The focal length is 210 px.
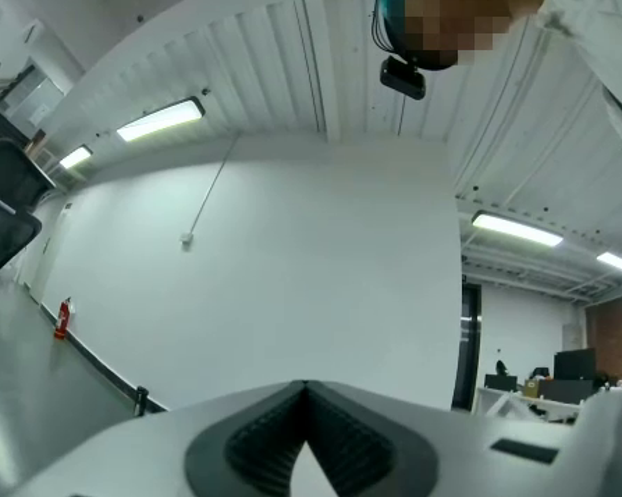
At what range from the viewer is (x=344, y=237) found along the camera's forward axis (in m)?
1.264

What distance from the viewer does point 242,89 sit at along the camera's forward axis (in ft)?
4.966

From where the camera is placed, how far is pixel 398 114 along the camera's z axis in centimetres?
148.0

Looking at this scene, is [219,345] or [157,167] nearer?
[219,345]

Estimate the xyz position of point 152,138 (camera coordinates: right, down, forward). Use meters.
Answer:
(-1.832, -1.350, 2.025)

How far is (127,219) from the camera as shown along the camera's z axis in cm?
172.5

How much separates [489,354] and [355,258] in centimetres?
353.1

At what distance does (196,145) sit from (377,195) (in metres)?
1.911

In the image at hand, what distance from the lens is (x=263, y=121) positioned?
1789 millimetres

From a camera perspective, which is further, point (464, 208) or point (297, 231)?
point (464, 208)

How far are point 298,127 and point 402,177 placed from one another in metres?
1.026

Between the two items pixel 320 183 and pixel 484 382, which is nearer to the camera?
pixel 320 183

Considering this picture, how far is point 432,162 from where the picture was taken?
4.766ft

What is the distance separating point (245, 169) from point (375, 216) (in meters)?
1.107

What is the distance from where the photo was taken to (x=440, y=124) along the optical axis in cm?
143.4

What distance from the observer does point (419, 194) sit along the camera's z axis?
133.5 centimetres

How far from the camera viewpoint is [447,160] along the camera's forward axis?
4.758 ft

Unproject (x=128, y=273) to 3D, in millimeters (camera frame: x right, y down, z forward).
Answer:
(-1530, 163, 1427)

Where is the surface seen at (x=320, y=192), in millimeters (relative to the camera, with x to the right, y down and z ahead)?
(66, -384, 1438)

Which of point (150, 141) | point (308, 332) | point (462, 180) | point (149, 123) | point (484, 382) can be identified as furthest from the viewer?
point (484, 382)

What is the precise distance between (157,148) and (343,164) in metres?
2.276

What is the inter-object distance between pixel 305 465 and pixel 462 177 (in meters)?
2.584

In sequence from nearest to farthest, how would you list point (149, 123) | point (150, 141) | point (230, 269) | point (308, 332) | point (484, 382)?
1. point (308, 332)
2. point (230, 269)
3. point (149, 123)
4. point (150, 141)
5. point (484, 382)
